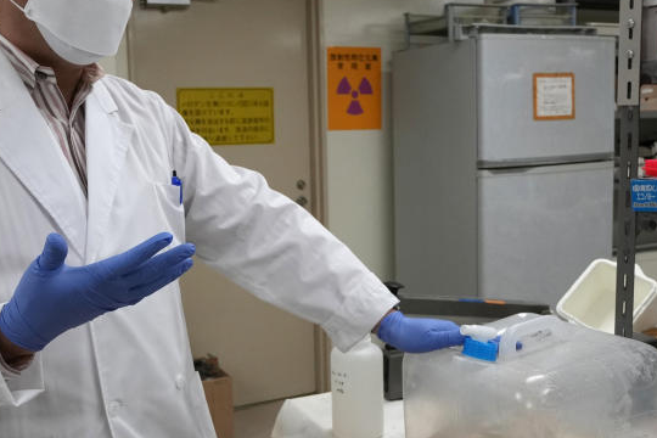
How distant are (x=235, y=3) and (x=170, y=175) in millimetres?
2129

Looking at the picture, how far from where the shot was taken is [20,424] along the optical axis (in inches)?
40.6

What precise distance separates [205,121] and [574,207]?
1717mm

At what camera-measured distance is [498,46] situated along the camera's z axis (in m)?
2.97

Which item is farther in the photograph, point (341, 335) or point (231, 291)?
point (231, 291)

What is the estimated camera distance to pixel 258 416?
3377 mm

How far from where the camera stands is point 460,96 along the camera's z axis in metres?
3.05

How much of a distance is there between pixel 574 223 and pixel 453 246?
0.58m

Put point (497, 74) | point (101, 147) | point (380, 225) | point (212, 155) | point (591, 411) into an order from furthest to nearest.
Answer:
point (380, 225), point (497, 74), point (212, 155), point (101, 147), point (591, 411)

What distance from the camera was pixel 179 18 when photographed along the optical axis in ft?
10.3

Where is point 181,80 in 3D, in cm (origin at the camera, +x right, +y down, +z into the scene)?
(-65, -61, 317)

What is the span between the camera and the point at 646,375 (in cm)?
105

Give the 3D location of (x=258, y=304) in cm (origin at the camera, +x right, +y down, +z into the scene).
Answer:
(-34, 42, 344)

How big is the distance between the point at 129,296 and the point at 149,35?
242 cm

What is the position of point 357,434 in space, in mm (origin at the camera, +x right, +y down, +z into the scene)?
(52, 395, 1305)

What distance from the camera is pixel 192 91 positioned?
3.19 metres

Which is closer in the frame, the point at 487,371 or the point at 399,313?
the point at 487,371

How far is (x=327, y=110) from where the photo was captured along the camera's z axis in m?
3.37

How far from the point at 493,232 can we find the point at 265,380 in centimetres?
132

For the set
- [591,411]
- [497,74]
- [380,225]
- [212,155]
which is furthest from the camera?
[380,225]

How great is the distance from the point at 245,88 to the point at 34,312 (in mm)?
2552

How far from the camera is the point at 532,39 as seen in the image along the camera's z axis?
3034 mm
